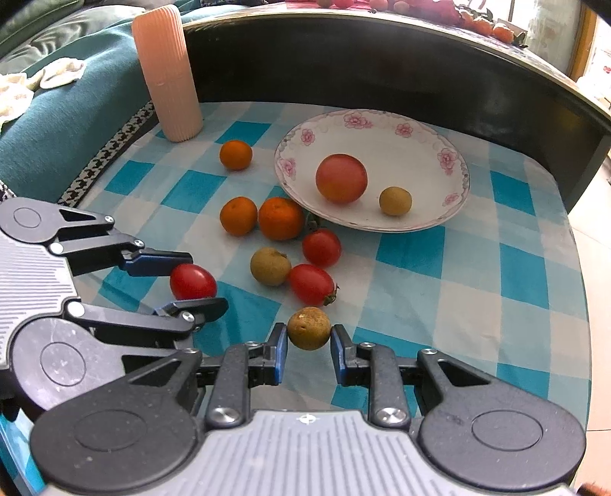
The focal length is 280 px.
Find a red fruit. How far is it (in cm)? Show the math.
Location: (321, 247)
Edges: (305, 257), (339, 240)
Span in the image = √((339 - 305)² + (257 - 240)²) = 38 px
Real span ≈ 2.8 cm
Distance = focal length × real span / span in the image = 280 × 2.8 / 38 = 20.6 cm
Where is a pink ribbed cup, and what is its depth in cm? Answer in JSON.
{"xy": [181, 107], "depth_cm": 28.6}
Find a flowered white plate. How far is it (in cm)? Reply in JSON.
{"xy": [400, 152], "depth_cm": 27.2}
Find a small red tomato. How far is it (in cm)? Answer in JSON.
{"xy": [191, 281], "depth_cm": 16.8}
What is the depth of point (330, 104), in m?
0.33
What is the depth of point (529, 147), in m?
0.26
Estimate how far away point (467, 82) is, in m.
0.23
